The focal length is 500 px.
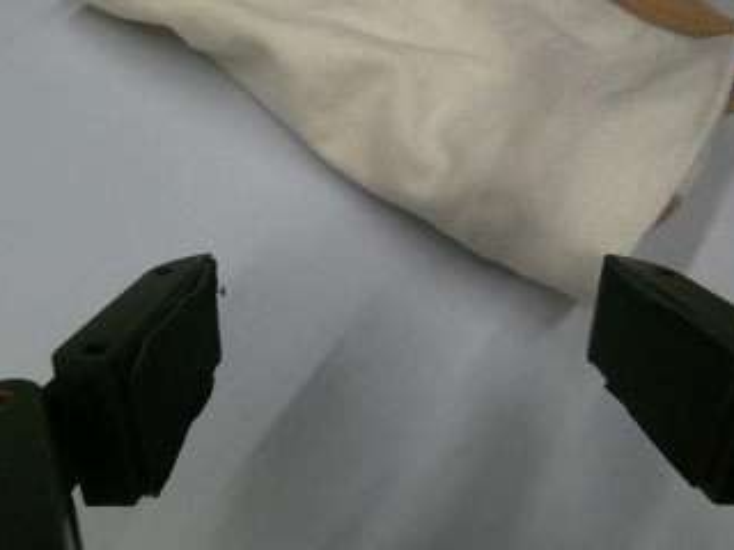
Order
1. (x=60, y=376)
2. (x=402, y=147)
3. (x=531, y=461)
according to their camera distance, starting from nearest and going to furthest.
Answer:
(x=60, y=376) < (x=531, y=461) < (x=402, y=147)

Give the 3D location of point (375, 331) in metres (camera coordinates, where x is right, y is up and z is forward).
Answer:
(0.002, -0.015, 0.129)

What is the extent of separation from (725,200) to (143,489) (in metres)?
0.162

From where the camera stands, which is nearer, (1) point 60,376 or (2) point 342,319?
(1) point 60,376

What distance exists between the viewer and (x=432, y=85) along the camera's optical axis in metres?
0.142

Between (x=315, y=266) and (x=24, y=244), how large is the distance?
3.46 inches

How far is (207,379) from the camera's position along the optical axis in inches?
3.58

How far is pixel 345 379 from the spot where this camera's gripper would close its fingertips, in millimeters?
26

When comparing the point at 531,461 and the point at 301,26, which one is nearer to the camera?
the point at 531,461

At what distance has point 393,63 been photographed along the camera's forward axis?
0.142 meters

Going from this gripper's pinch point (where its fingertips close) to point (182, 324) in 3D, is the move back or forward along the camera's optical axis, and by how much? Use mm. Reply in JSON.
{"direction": "back", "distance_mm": 32}

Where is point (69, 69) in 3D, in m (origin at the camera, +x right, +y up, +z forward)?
(-0.108, 0.075, 0.180)

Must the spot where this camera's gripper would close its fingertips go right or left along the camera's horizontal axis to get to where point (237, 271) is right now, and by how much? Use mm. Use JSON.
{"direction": "left", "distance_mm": 47}

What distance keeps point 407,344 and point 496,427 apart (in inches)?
1.14

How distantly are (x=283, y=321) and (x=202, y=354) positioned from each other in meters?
0.042

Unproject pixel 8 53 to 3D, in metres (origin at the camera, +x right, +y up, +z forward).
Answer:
(-0.135, 0.083, 0.187)

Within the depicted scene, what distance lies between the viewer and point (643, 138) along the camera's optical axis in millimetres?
130

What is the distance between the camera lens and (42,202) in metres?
0.153

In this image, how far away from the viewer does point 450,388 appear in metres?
0.121

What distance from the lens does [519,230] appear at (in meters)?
0.127

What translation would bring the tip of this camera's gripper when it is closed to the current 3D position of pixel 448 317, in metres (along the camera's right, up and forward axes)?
(0.010, -0.004, 0.016)

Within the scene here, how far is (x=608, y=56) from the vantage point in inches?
6.34

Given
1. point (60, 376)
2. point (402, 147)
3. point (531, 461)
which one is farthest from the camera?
point (402, 147)

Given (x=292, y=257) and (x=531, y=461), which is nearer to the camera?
(x=531, y=461)

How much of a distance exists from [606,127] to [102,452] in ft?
0.441

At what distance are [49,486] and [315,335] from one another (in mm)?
81

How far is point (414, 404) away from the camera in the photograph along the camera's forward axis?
4.72 inches
